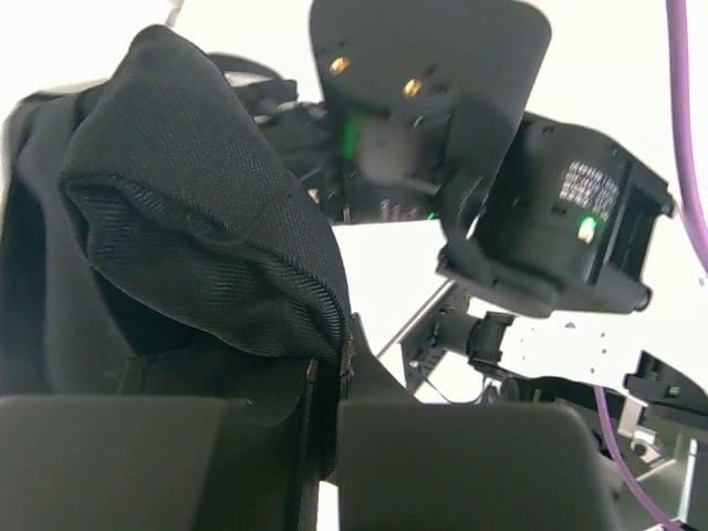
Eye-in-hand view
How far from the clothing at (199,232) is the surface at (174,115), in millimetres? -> 27
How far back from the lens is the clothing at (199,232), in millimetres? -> 95
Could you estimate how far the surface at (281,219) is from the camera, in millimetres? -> 99
